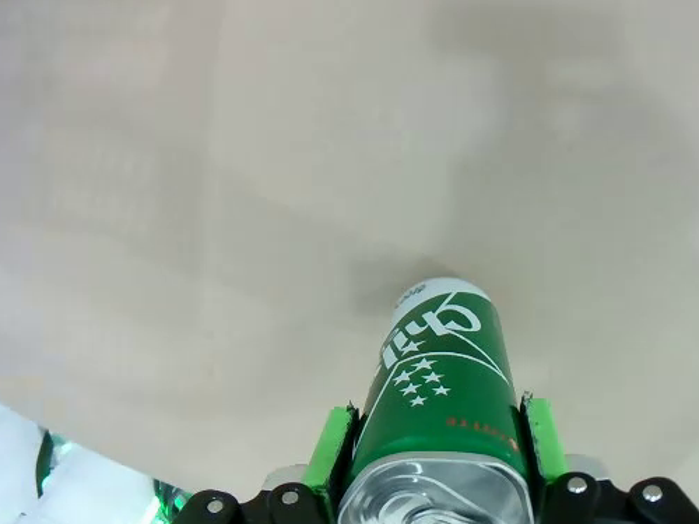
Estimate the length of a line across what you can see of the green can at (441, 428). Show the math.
True span ≈ 3.9 cm
Edge pixels: (362, 428), (520, 428)
Span in the image = 520 − 362 = 158 px
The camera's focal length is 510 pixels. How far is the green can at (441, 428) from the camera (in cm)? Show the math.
Distance = focal length × true span ÷ span in the image = 510 × 3.9 ÷ 158 = 12.6 cm
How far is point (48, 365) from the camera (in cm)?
30.1
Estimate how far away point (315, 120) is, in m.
0.219
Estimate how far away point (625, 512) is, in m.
0.094
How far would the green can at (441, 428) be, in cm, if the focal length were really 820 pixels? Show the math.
Distance = focal length × true span ÷ span in the image = 820 × 3.9 ÷ 158 = 20.2 cm
